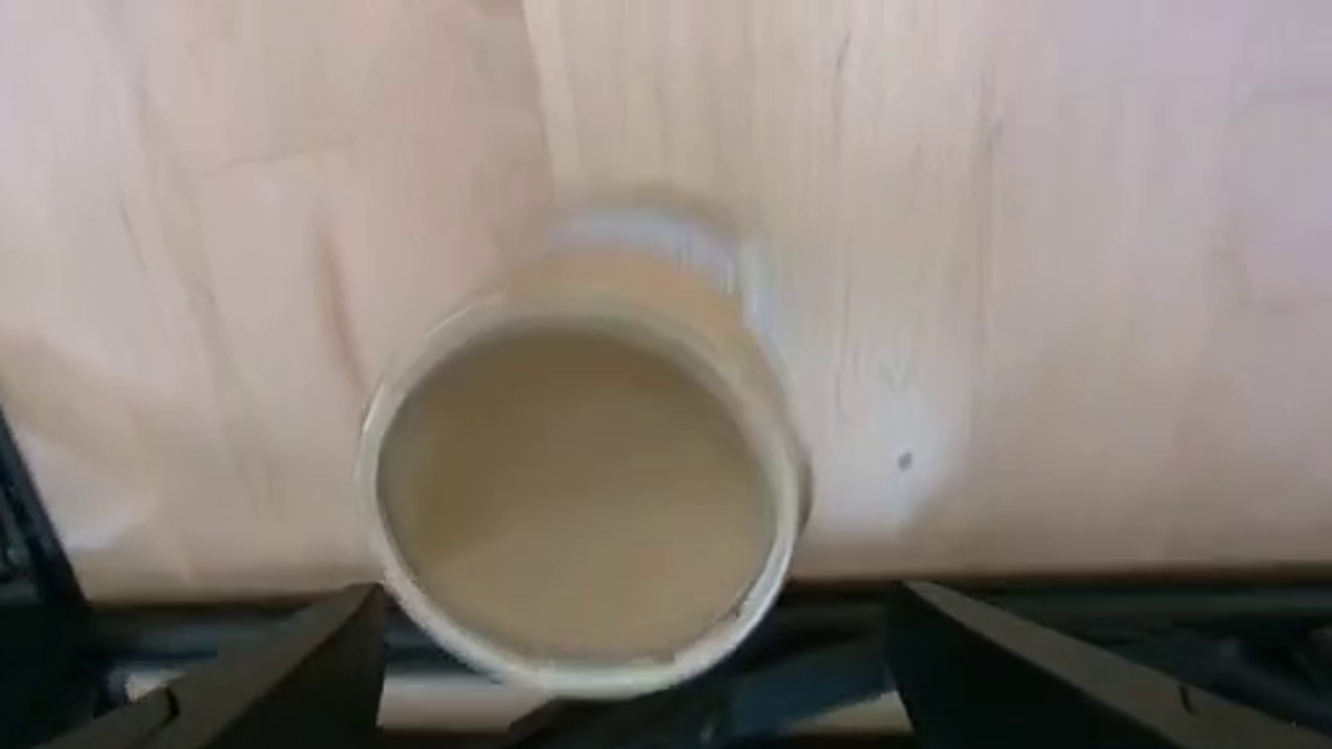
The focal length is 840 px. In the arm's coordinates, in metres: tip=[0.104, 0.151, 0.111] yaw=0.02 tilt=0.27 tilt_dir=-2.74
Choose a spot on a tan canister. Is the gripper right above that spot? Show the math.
Tan canister: pixel (584, 506)
Spot straight below the gripper: (637, 604)
Gap right in the picture ≈ -0.008 m
Gap up in the picture ≈ 0.013 m
Picture right, in the arm's axes = (cos(yaw), sin(yaw)) = (cos(0.02), sin(0.02)) = (1.000, 0.020)
Picture up, in the arm's axes = (-sin(yaw), cos(yaw)) = (-0.020, 1.000)
Move = gap right * picture right + gap up * picture up = -0.008 * (1.000, 0.020) + 0.013 * (-0.020, 1.000) = (-0.008, 0.013) m
New position = tip + move = (0.104, 0.151) + (-0.008, 0.013) = (0.096, 0.164) m
Distance to move = sqrt((-0.008)^2 + 0.013^2) = 0.015 m
Lined up (within 0.02 m)? 0.015 < 0.02, so yes
